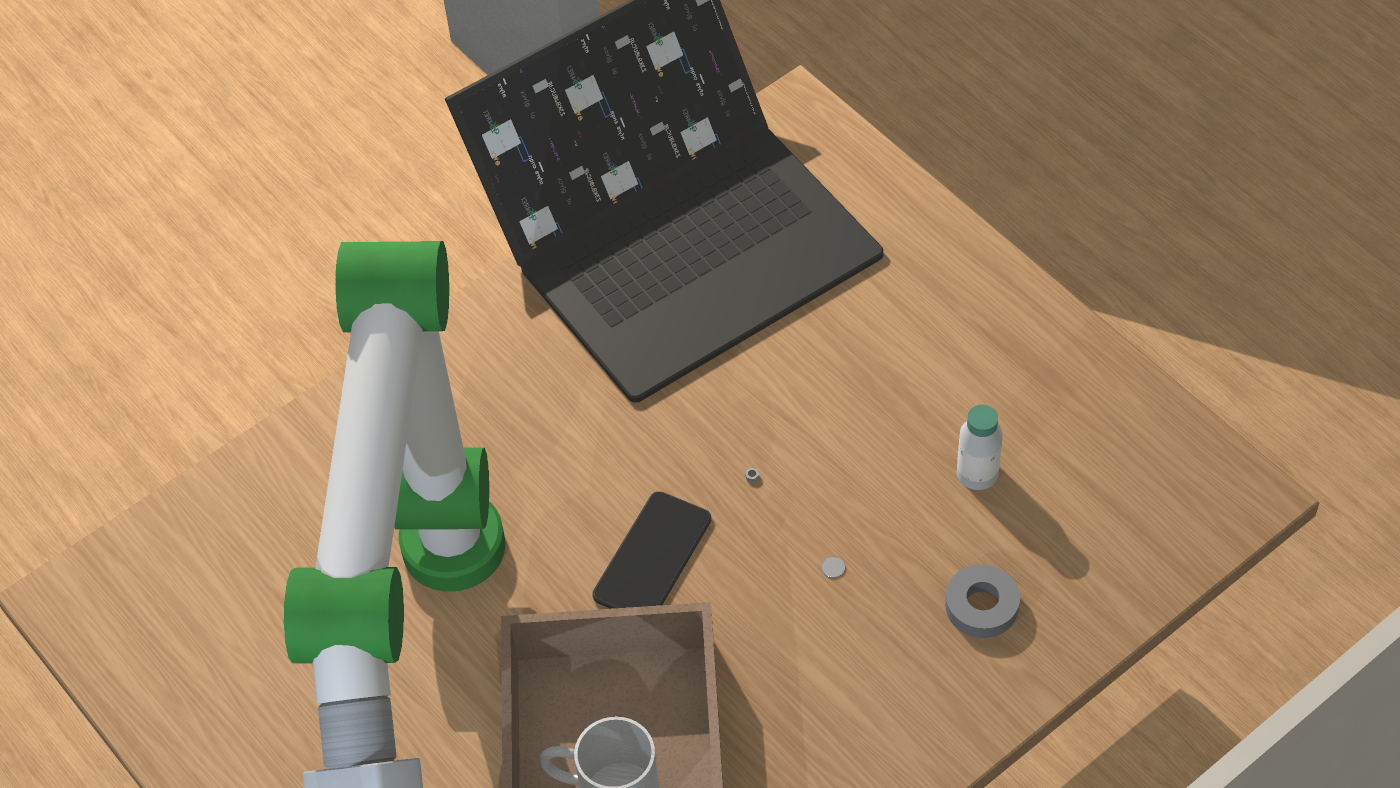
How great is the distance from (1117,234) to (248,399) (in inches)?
50.75

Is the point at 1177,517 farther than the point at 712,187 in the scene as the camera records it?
No

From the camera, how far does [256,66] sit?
3.902 m

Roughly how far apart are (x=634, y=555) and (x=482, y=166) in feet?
1.524

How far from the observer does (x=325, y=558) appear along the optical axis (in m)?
2.038

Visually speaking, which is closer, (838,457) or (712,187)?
(838,457)

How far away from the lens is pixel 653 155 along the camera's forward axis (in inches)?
106.73

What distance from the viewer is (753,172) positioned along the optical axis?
8.961 feet

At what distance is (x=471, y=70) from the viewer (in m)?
3.878

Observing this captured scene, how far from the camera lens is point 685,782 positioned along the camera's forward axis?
2.322 meters

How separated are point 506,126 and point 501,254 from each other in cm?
104.9

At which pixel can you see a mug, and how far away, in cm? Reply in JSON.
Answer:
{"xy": [608, 756], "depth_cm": 231.7}

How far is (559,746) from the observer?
2.261 m

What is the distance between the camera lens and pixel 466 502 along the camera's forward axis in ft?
7.716

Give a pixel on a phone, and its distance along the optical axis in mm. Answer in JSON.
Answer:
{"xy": [652, 553], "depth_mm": 2460}

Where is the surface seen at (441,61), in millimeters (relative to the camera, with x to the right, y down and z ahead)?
(-407, -524, 3892)

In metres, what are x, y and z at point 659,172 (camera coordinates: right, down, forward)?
(-0.045, -0.244, 2.719)

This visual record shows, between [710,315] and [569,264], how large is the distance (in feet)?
0.553

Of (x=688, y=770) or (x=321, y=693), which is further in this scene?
(x=688, y=770)
